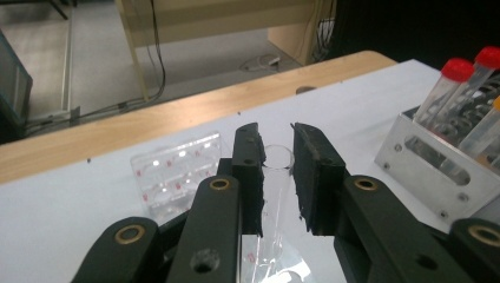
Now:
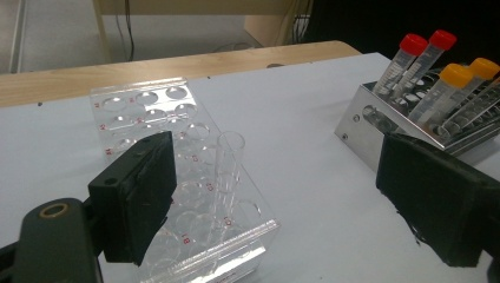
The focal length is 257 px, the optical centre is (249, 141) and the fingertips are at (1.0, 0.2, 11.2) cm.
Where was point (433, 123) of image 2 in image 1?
[491, 152]
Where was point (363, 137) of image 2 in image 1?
[408, 167]
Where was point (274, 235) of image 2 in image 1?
out of view
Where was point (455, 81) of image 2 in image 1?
out of view
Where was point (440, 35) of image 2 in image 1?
[488, 54]
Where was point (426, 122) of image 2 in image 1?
[482, 152]
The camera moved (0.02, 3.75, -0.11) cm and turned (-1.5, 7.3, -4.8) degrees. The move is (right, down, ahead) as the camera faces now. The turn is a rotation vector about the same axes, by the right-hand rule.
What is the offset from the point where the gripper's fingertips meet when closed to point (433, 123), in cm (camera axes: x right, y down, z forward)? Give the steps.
Same point in image 1: (491, 152)
Lens distortion: small
Corrected for the turn = (491, 152) rotated by (1.5, -7.3, 4.8) degrees = (434, 161)
Shift in y = 161 - 123 = 38 px
Pixels from centre = 161 - 141 = 20 px
Depth = (focal length * move down - pixels from centre * move ahead) / shift = (257 * 3.75 - 20 * (-0.11)) / 38 = (963.75 - (-2.2)) / 38 = 965.95 / 38 = 25.4 cm
Right of the camera ~ 18.4 cm
Down from the camera ~ -1.8 cm
From the fingertips = (right, down, depth) - fingertips = (18.4, -1.8, 25.4) - (1.0, 0.2, 11.2) = (17.4, -2.0, 14.2) cm
Would the fingertips close on that exact spot? no
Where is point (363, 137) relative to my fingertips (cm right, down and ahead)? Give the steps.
Same point in image 1: (408, 167)
Lens distortion: small
Corrected for the turn = (408, 167) rotated by (1.5, -7.3, 4.8) degrees = (363, 170)
Shift in y = 170 - 137 = 33 px
Pixels from centre = 170 - 141 = 29 px
Depth = (focal length * move down - pixels from centre * move ahead) / shift = (257 * 3.75 - 29 * (-0.11)) / 33 = (963.75 - (-3.19)) / 33 = 966.94 / 33 = 29.3 cm
Right of the camera = (x - centre x) * depth / focal length = (363 - 249) * 29.3 / 257 = 13.0 cm
Down from the camera = (y - centre y) * depth / focal length = (137 - 141) * 29.3 / 257 = -0.5 cm
From the fingertips = (right, down, depth) - fingertips = (13.0, -0.5, 29.3) - (1.0, 0.2, 11.2) = (12.0, -0.7, 18.1) cm
Would the fingertips close on that exact spot? no
